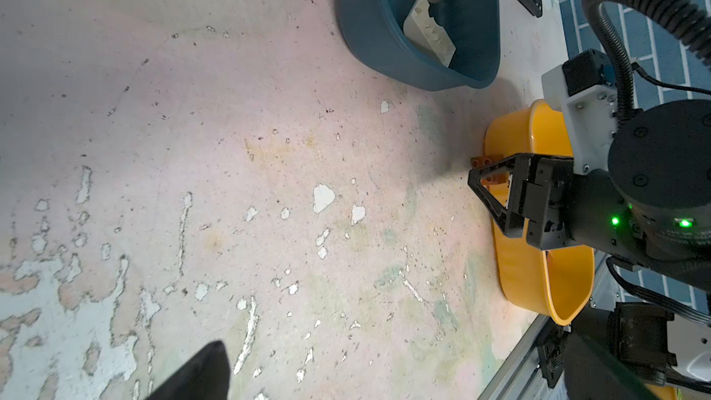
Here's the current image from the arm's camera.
| the yellow tub @ (547, 281) along-axis offset from fingertips | 0.21 m |
| the yellow tub @ (547, 281) horizontal side vs hand | right |
